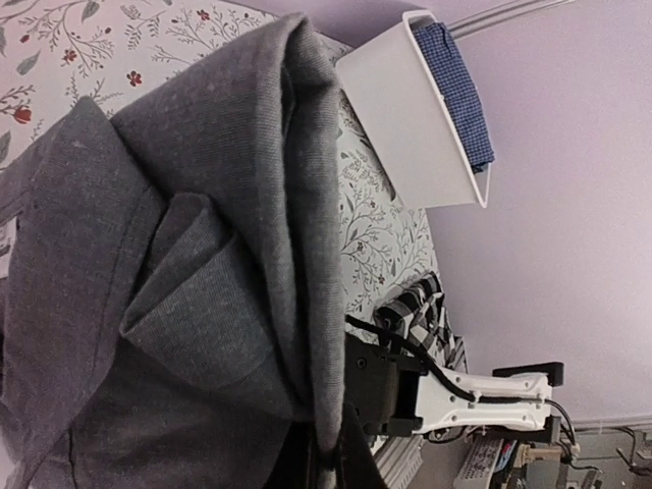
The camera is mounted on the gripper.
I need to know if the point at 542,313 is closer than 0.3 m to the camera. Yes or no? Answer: no
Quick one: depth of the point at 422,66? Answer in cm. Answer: around 43.2 cm
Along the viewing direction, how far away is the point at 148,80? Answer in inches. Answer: around 11.4 in
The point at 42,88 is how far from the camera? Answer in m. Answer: around 0.206 m
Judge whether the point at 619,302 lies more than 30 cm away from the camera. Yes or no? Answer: yes
